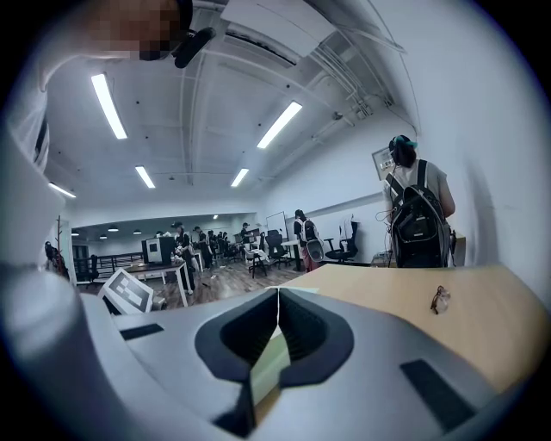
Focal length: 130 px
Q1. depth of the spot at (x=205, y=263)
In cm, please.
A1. 460.0 centimeters

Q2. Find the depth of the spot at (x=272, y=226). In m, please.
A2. 4.967 meters

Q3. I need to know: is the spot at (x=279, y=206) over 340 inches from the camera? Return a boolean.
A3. False

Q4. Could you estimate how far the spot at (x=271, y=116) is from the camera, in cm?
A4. 233.3 centimeters

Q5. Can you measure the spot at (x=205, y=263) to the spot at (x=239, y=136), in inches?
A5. 179.1 inches

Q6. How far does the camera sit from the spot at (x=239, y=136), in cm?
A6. 283.4 centimeters

